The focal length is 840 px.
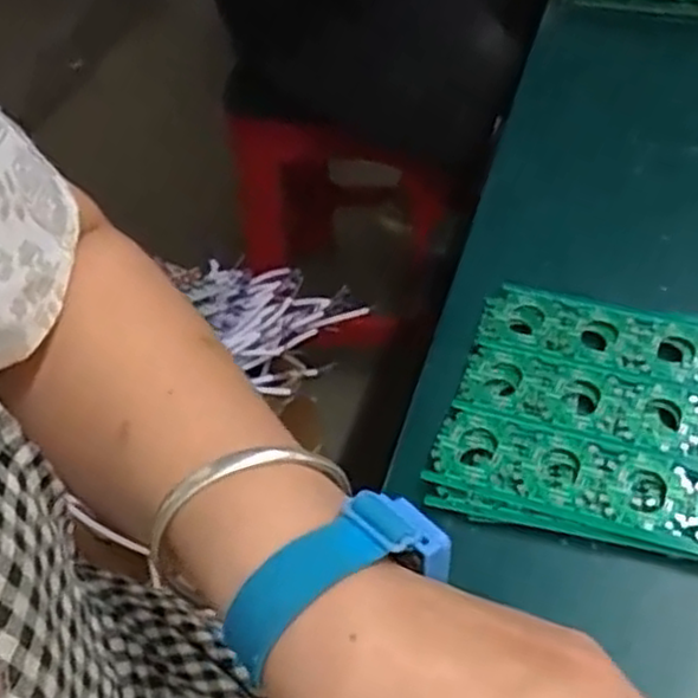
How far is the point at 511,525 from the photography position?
31.7cm

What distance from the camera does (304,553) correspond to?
229 millimetres

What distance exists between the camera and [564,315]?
0.39m

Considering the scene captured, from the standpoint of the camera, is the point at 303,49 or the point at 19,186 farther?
the point at 303,49

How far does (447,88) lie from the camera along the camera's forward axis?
1171 mm

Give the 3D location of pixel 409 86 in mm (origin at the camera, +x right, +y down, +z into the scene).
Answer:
(88, -369, 1222)

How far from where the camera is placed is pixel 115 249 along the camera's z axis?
0.34 m

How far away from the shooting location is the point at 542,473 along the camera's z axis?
328 millimetres

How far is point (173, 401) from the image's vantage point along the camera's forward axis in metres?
0.28

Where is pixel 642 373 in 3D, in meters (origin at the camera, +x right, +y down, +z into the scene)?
(0.128, 0.010, 0.360)

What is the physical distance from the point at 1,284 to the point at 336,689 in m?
0.16

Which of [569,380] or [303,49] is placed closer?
[569,380]

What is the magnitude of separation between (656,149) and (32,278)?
0.37m

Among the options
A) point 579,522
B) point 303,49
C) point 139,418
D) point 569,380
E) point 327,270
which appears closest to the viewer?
point 139,418

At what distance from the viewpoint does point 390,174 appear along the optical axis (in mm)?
1470

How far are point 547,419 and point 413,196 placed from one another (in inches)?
39.12

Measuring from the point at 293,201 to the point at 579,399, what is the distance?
4.418 ft

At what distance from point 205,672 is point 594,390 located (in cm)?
20.5

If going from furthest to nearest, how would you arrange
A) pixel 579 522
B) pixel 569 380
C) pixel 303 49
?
1. pixel 303 49
2. pixel 569 380
3. pixel 579 522

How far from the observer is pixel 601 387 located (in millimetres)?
357

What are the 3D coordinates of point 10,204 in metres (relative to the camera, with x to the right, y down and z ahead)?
(-0.106, -0.045, 0.279)

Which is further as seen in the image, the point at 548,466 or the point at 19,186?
the point at 548,466

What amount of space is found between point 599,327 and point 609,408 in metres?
0.05
